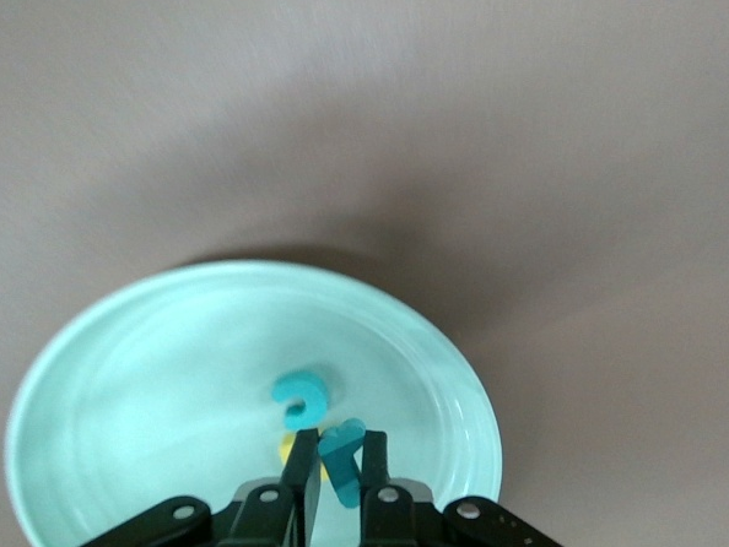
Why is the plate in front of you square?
It isn't; the plate is round.
What depth would a depth sensor at the camera report for the spot at pixel 53,412 in inches? Just the number.
7.3
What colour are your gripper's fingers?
Black.
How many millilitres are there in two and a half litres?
There are 2,500 millilitres in two and a half litres.
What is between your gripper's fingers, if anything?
A small blue piece that looks like a toy number or letter is between the fingertips.
Do you think the spot at pixel 198,519 or the green plate @ 122,383 is closer to the camera?
spot at pixel 198,519
